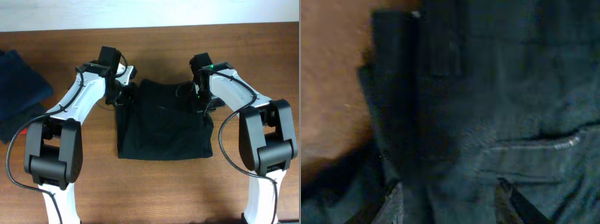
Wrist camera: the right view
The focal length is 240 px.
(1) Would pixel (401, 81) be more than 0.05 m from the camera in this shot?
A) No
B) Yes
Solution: B) Yes
